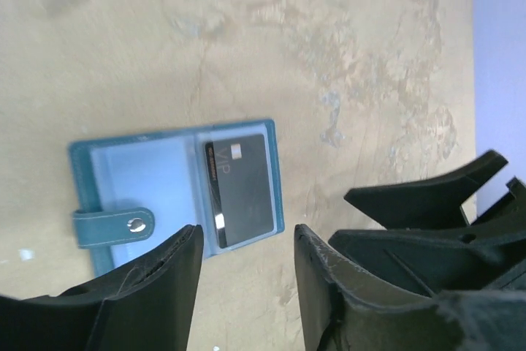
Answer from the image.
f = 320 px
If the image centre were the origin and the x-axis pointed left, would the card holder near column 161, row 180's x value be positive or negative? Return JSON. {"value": "positive"}
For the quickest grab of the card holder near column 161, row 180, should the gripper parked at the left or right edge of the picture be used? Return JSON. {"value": "left"}
